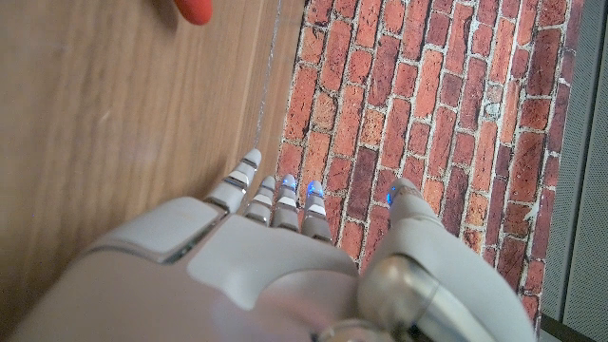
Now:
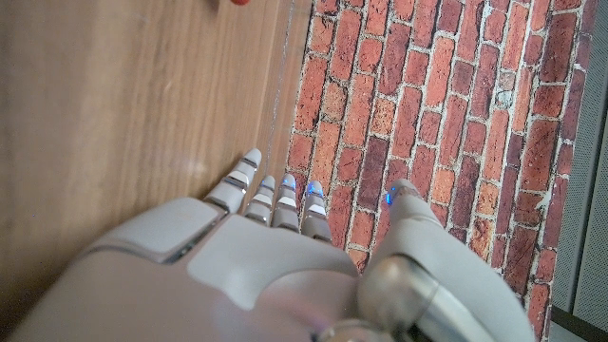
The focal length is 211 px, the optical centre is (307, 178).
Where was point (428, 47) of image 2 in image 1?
[417, 59]
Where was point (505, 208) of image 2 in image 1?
[494, 219]
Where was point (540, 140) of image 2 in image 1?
[527, 152]
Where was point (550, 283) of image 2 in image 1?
[539, 295]
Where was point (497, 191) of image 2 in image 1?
[486, 202]
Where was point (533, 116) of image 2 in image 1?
[520, 128]
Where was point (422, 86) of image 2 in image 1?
[411, 98]
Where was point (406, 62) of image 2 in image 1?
[395, 74]
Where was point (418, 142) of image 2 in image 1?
[407, 152]
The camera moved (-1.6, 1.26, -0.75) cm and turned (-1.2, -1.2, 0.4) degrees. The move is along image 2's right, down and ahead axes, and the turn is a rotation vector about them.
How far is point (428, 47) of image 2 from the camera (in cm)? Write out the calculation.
In image 1: (417, 59)
Lens distortion: small, but non-square pixels can throw off triangulation
Depth: about 57.9 cm
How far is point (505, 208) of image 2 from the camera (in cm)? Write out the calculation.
In image 1: (494, 219)
Lens distortion: small
With the camera's turn undone = (494, 219) rotated by (1.2, 1.2, -0.4) degrees = (502, 214)
Parallax in y = 214 - 208 = 6 px, too small to triangulate
Depth: about 61.3 cm
